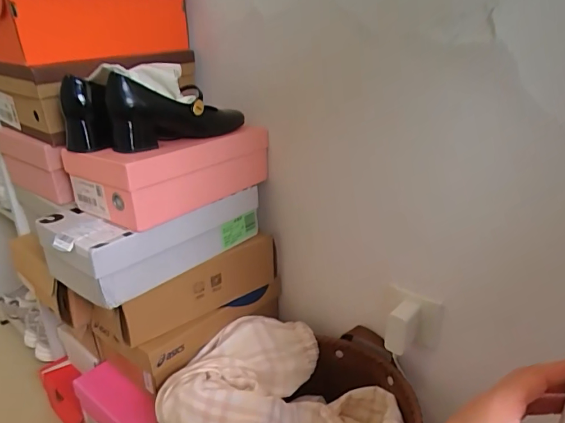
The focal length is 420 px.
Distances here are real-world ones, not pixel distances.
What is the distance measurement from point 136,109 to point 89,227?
0.185 meters

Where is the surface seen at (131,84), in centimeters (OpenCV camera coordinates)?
(-20.8, -17.5, 57.9)

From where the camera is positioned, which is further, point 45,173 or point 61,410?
point 61,410

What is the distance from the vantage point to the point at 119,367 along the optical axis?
2.657 feet

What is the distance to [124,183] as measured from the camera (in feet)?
1.848

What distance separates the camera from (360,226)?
89.9cm

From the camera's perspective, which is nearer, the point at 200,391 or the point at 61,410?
the point at 200,391

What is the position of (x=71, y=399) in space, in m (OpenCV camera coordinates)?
(-0.436, 0.388, 0.868)

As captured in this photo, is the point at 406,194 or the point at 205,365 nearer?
the point at 205,365

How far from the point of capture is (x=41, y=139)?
2.249ft

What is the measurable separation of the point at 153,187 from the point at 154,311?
20.0cm

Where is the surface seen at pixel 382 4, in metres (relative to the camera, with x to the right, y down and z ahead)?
(0.175, -0.363, 0.734)

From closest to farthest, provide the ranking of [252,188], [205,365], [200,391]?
[200,391] < [205,365] < [252,188]

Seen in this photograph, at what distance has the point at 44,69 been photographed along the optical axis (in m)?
0.623

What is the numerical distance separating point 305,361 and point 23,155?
1.984 ft

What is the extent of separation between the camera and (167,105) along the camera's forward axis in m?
0.627

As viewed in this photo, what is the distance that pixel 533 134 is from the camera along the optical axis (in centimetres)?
73.1

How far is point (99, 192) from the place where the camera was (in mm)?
615

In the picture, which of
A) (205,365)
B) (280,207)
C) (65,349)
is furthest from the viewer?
(65,349)

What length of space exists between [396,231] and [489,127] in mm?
272

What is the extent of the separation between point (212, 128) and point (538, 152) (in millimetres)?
583

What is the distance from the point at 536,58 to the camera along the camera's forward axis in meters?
0.630

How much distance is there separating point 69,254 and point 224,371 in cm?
28.1
